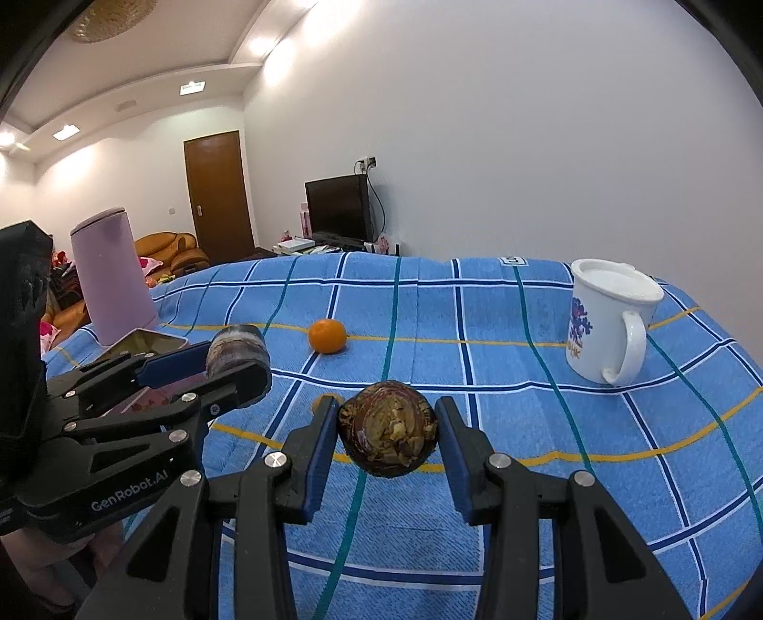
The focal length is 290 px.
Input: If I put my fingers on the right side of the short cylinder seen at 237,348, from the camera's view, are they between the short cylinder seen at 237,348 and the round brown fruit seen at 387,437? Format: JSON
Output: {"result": "yes"}
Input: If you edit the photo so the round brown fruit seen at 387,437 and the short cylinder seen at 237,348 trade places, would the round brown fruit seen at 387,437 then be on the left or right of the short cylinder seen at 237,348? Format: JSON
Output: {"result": "left"}
